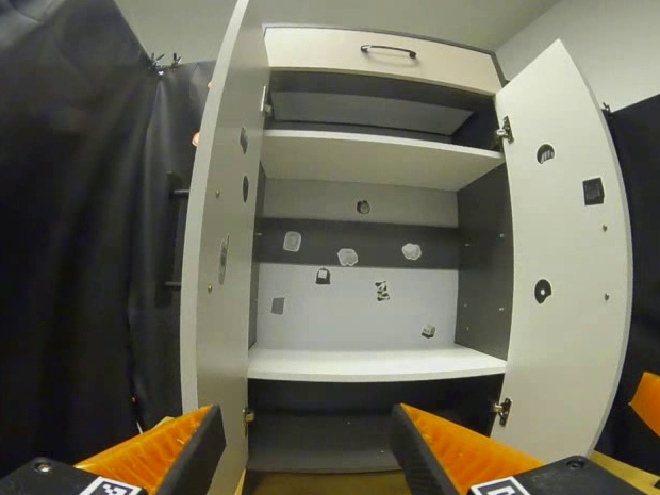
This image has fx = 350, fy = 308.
depth from camera for the spot at pixel (517, 440) Answer: 42.5 cm
Estimate the distance between the camera and the spot at pixel (174, 297). Answer: 88.1 cm
Which object has the greater depth, the spot at pixel (318, 61) or the spot at pixel (331, 211)? Answer: The spot at pixel (331, 211)
The spot at pixel (510, 218): more than 120 cm from the lens or not? Reply YES or NO. Answer: NO
How far is the spot at pixel (378, 418) from me, looking through this camera? Answer: 72.4 cm
how far away is the spot at pixel (82, 434) from the camera in this shot Answer: 53.7 cm
Please compute the straight-line distance between the spot at pixel (174, 297) and the spot at pixel (517, 440). Answer: 91.6 cm
